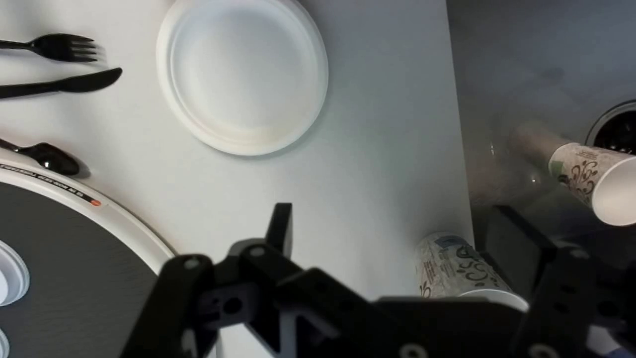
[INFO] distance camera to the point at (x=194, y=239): 40.6cm
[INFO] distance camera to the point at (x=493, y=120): 51.5cm
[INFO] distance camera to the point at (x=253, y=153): 35.7cm
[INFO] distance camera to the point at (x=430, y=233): 39.3cm
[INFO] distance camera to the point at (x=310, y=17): 32.0cm
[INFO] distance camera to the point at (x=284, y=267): 10.8cm
